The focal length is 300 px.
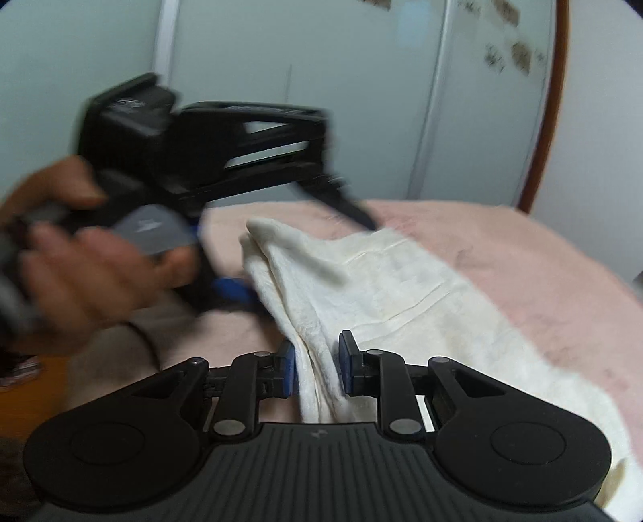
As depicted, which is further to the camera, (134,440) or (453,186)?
(453,186)

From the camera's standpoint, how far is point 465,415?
0.06 metres

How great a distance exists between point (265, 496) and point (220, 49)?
71.6 centimetres

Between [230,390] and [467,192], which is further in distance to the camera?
[467,192]

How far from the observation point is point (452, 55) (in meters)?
0.67

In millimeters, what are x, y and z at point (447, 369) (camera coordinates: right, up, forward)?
(38, -30, 84)

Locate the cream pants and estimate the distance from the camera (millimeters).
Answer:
(402, 289), 240 millimeters

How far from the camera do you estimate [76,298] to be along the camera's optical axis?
92 mm

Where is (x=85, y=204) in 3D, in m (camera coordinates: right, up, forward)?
(-0.116, 0.033, 0.108)

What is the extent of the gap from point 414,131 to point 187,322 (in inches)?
32.09

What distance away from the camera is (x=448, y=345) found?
0.19 metres

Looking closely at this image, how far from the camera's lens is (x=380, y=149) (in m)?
0.77

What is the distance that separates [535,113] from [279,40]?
1155 mm

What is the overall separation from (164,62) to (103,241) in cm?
57.6

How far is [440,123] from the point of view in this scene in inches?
31.22

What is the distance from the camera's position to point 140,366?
165 mm

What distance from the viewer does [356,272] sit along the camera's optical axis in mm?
244

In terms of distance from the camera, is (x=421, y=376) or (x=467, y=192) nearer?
(x=421, y=376)
